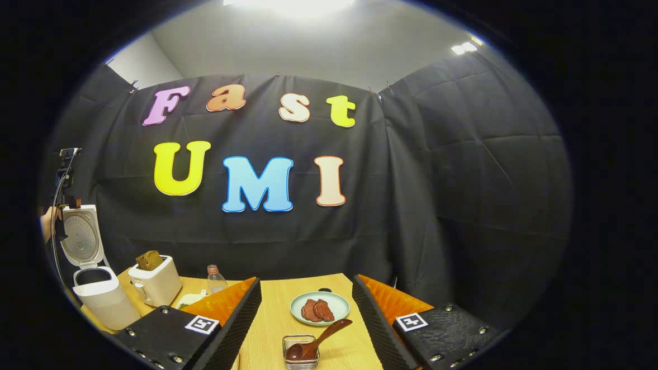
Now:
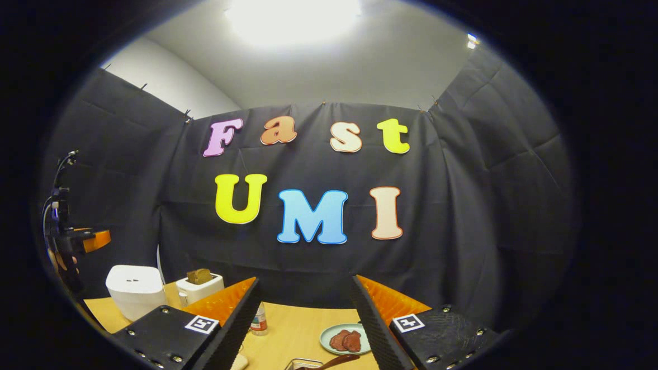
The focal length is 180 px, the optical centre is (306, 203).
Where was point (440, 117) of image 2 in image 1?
[390, 99]
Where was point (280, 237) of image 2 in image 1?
[225, 207]
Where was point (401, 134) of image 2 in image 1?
[349, 110]
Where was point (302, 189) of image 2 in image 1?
[248, 156]
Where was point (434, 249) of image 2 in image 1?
[377, 216]
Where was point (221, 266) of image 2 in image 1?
[165, 244]
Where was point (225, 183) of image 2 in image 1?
[164, 151]
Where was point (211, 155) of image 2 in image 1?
[151, 123]
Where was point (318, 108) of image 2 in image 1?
[271, 79]
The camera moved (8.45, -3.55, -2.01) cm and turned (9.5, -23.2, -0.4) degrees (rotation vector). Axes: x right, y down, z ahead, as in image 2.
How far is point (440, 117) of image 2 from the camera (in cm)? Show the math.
Same point in image 1: (390, 99)
Lens distortion: too large to triangulate
Estimated depth ≈ 78.1 cm
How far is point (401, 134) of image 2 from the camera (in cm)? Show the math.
Same point in image 1: (349, 110)
Lens distortion: too large to triangulate
Estimated depth ≈ 91.9 cm
